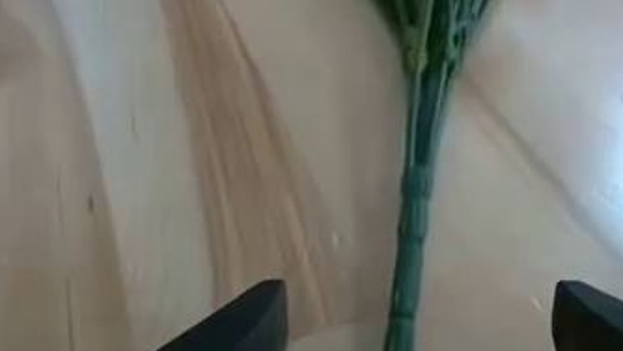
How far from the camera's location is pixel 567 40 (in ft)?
0.641

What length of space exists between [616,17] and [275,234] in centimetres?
15.9

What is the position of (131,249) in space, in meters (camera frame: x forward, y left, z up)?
(0.124, 0.035, -0.015)

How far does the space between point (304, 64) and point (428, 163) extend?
0.172ft

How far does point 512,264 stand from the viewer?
125 millimetres

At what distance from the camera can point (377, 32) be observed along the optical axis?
0.190 metres

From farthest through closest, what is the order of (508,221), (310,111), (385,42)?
(385,42), (310,111), (508,221)

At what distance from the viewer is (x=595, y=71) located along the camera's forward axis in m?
0.182

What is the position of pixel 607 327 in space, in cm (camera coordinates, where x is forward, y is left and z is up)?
(8.1, -4.2, -2.2)

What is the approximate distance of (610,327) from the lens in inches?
3.16

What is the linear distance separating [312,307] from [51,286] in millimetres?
48

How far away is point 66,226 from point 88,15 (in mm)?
83

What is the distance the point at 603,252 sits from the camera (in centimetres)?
12.8

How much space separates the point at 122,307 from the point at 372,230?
2.04 inches

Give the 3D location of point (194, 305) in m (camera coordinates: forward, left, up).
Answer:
(0.114, 0.021, -0.024)

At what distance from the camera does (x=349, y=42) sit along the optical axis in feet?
0.607

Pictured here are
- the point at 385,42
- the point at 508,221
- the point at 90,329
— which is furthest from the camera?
the point at 385,42

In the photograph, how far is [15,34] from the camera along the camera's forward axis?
0.176 meters

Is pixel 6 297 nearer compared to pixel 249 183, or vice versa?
pixel 6 297

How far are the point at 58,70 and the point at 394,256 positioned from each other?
101mm

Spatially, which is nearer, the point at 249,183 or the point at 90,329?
the point at 90,329

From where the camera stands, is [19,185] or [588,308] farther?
[19,185]

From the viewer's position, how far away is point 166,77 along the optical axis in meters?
0.165
